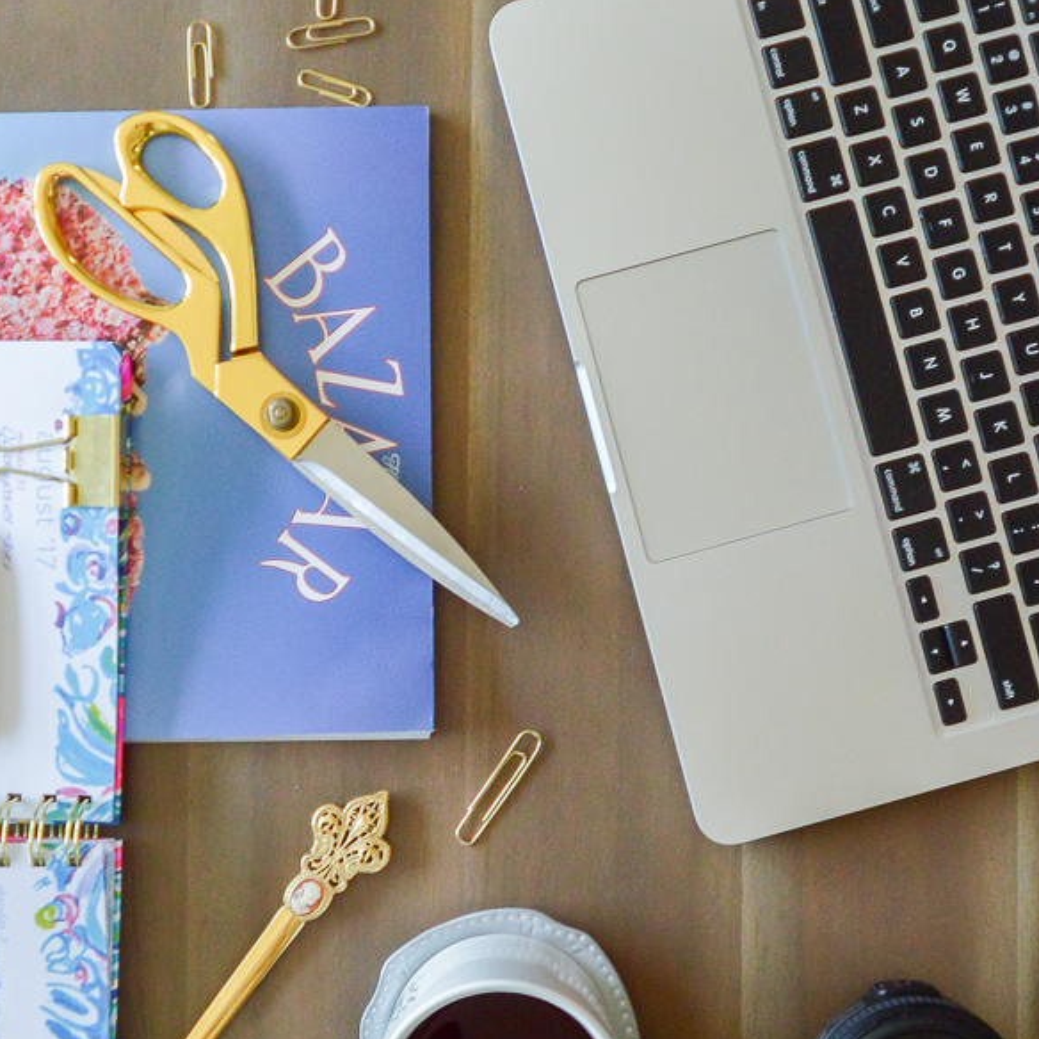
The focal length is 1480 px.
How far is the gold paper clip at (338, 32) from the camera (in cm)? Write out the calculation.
Edge pixels: (285, 39), (378, 23)
Actual size ≈ 4.5 cm
Apparent size = √((378 - 285)² + (39 - 23)²) = 94 px
Distance from the camera = focal length · actual size / apparent size = 1480 · 4.5 / 94 = 70.9 cm
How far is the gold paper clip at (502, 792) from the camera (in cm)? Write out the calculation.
Edge pixels: (536, 732), (461, 842)
Actual size ≈ 6.2 cm
Apparent size = √((536 - 461)² + (842 - 732)²) = 133 px
Distance from the camera = focal length · actual size / apparent size = 1480 · 6.2 / 133 = 69.0 cm
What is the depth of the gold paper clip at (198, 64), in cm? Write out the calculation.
Edge pixels: (201, 19), (201, 108)
Actual size ≈ 4.2 cm
Apparent size = 108 - 19 = 89 px
Distance from the camera = focal length · actual size / apparent size = 1480 · 4.2 / 89 = 69.8 cm
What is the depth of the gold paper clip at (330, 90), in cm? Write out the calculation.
Edge pixels: (296, 75), (373, 101)
Actual size ≈ 3.9 cm
Apparent size = √((373 - 296)² + (101 - 75)²) = 81 px
Distance from the camera = focal length · actual size / apparent size = 1480 · 3.9 / 81 = 71.3 cm
